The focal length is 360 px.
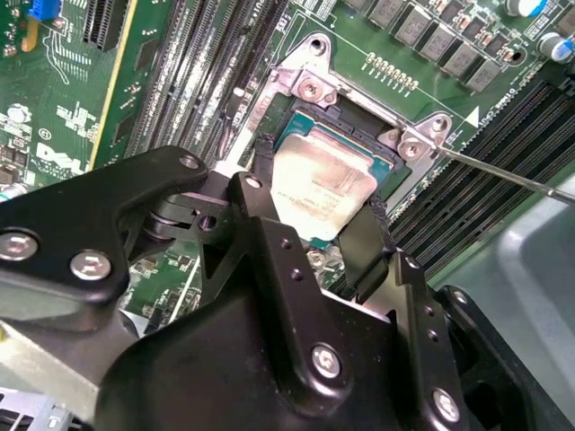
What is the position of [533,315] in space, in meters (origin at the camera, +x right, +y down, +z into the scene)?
(0.099, 0.041, 0.141)

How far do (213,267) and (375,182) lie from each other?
0.244 ft

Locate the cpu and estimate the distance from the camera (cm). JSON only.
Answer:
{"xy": [320, 183], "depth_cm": 14.4}

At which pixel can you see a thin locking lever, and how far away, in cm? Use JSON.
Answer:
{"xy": [503, 174], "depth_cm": 14.6}

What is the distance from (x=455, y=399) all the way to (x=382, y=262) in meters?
0.06

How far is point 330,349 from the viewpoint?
0.211ft

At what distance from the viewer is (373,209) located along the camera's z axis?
145 millimetres

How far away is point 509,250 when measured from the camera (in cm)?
16.3

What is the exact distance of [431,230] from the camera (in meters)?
0.17

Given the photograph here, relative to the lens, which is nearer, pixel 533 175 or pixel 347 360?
pixel 347 360

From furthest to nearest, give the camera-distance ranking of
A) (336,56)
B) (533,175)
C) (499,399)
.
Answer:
(533,175)
(336,56)
(499,399)

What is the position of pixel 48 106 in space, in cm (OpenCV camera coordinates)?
(-9.6, -4.4, 14.3)

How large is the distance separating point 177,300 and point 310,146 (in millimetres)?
132

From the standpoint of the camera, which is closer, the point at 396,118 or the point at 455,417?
the point at 455,417

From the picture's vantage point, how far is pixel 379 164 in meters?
0.14

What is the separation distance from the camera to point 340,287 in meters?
0.20

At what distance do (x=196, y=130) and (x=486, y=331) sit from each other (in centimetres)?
12.3

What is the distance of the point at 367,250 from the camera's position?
0.440ft

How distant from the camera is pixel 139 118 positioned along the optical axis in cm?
14.0
